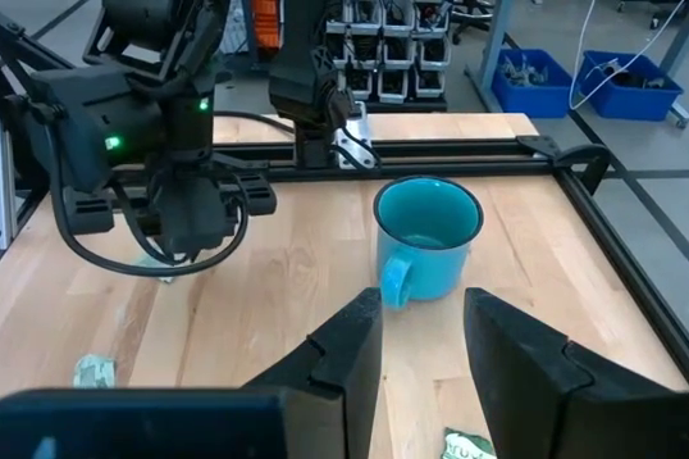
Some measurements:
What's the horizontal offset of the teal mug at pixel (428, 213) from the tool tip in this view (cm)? 4.3 cm to the right
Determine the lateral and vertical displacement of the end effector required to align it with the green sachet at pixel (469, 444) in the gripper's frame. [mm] 65 mm to the right, 234 mm down
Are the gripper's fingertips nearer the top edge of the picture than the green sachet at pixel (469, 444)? yes
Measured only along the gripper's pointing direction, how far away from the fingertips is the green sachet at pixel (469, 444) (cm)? about 16.8 cm
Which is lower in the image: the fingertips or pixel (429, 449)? pixel (429, 449)
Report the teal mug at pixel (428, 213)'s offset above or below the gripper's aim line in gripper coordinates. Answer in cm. 8.9 cm down
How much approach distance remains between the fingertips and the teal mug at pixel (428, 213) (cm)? about 35.4 cm
